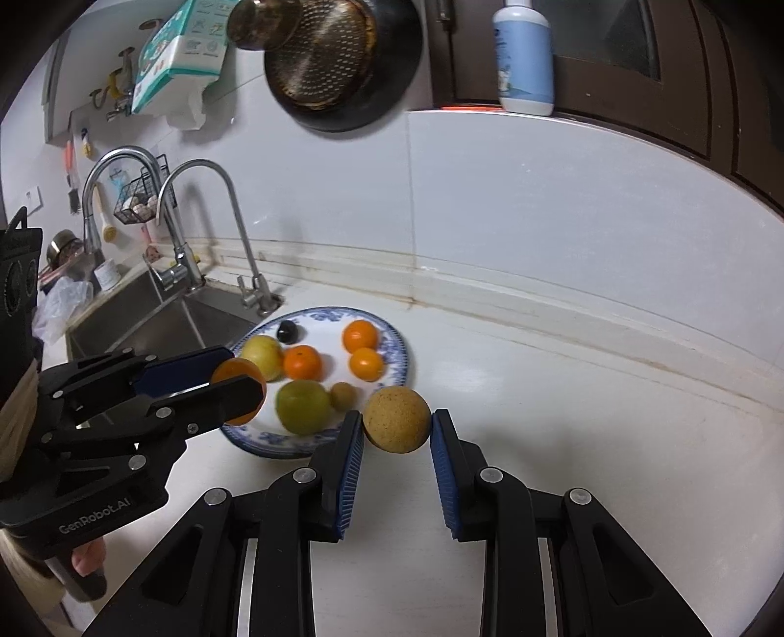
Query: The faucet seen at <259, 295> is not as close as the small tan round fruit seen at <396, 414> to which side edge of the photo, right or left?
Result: Right.
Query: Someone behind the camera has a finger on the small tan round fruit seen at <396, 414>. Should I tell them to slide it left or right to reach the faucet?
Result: Left.
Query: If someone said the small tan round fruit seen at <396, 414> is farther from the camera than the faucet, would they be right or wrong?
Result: Wrong.
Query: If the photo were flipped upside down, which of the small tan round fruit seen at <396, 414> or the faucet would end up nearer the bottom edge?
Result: The faucet.
